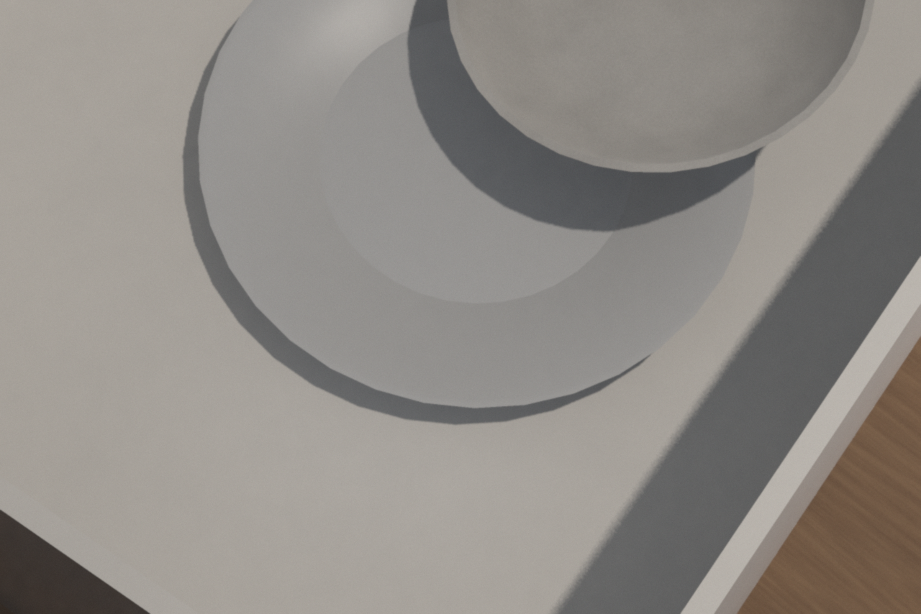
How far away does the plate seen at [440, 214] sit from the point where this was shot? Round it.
0.88 m
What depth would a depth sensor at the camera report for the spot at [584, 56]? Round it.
0.89 m
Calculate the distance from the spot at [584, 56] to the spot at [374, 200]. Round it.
0.09 m
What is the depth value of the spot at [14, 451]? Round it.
0.85 m
